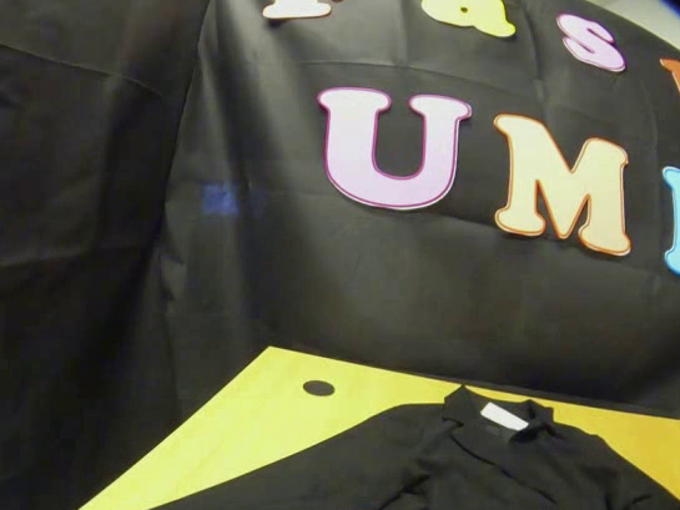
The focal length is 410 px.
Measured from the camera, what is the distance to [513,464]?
354mm

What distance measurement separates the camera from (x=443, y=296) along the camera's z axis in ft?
2.57

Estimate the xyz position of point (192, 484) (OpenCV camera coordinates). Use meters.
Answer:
(-0.137, 0.255, 0.307)

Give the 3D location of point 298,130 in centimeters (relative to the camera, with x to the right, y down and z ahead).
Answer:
(-7.7, -32.3, 85.7)

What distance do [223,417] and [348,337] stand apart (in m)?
0.40

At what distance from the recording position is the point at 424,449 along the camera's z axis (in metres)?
0.40

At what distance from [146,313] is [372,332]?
0.49 meters

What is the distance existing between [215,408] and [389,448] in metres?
0.24

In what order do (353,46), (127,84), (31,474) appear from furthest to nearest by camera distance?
(353,46) → (127,84) → (31,474)

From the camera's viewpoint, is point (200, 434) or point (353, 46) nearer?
point (200, 434)

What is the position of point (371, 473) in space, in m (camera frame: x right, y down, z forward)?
(0.047, 0.260, 0.366)

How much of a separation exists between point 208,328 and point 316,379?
382 millimetres

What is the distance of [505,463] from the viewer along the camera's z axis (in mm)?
357

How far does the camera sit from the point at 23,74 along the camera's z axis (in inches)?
15.12

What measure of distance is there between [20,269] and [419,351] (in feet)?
2.42

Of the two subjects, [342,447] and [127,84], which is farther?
[127,84]

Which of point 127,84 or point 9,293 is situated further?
point 127,84

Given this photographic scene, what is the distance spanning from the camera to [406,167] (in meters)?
0.81

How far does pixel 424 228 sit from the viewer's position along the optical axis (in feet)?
2.62

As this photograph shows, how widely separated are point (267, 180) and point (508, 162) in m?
0.53

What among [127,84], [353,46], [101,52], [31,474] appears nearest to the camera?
[31,474]

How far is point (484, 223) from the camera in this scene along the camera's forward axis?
0.78 m

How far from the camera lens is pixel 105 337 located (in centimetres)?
62.4
